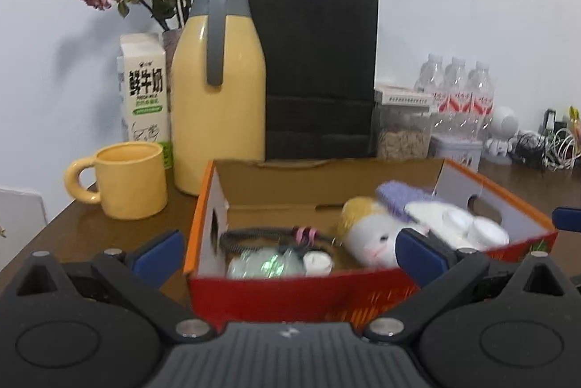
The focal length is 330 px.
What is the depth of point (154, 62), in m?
0.489
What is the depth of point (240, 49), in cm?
41.8
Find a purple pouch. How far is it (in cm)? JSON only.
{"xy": [404, 199], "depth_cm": 30.1}
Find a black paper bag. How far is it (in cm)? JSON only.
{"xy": [319, 75], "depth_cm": 55.7}
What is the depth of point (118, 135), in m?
0.680
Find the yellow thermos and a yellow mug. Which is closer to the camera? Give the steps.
Yellow thermos: at (217, 110), depth ~ 41.6 cm
Yellow mug: at (128, 182), depth ~ 35.9 cm
Compare the depths: 35.9 < 41.6
Closer: yellow mug
